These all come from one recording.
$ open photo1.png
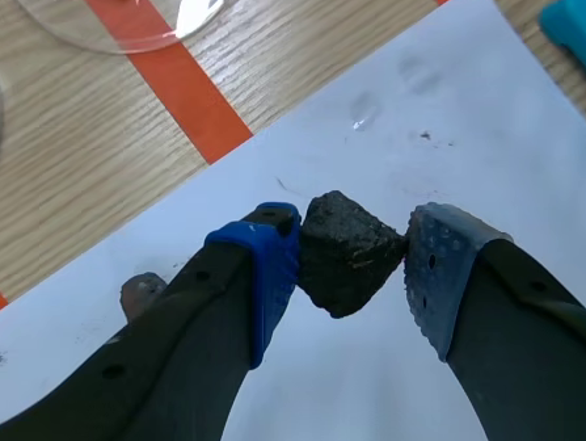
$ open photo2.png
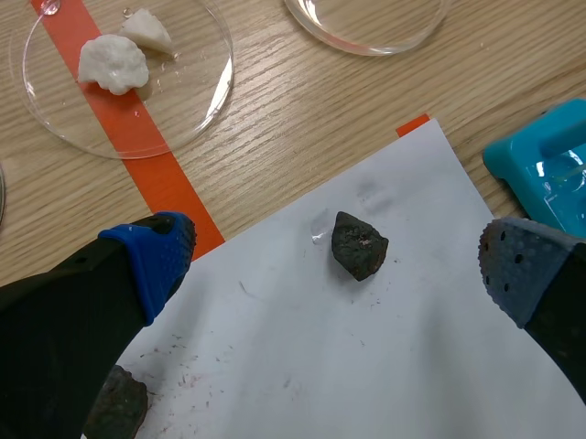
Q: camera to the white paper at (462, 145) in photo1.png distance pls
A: 199 mm
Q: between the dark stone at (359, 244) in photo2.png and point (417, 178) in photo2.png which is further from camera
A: Point (417, 178) in photo2.png
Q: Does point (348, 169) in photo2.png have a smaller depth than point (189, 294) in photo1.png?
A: No
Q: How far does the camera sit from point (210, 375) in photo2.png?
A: 142 mm
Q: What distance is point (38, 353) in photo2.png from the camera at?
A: 61 mm
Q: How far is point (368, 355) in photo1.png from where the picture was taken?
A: 179 mm
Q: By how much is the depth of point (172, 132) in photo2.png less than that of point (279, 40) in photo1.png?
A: 43 mm
